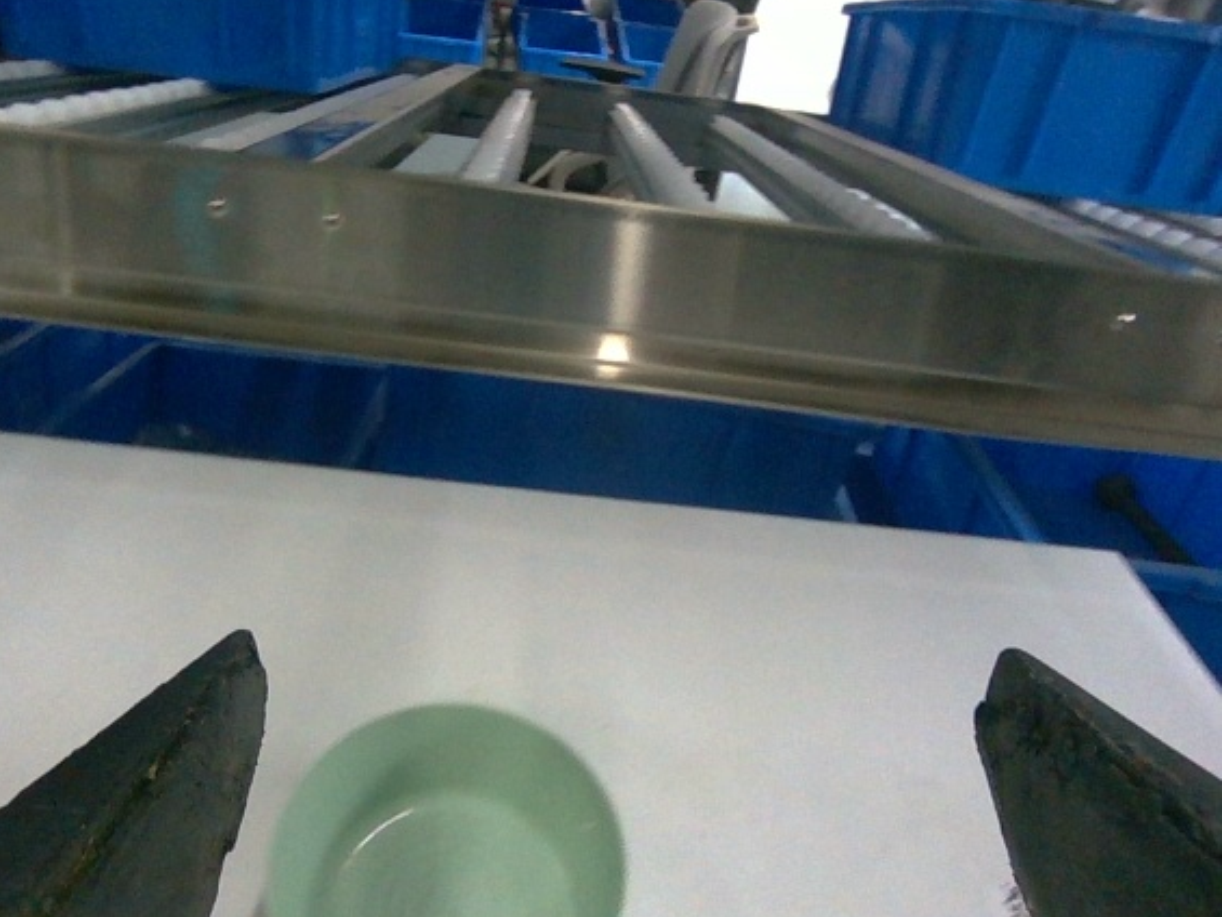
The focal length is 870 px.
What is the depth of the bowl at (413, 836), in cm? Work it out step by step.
True span ≈ 12.2 cm
Opposite edges: (275, 836), (621, 836)
Apparent span = 621 - 275 = 346 px
Depth = focal length · true span / apparent span = 870 · 12.2 / 346 = 30.7 cm
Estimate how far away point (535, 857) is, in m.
0.339
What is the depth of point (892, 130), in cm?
100.0
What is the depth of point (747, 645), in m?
0.448
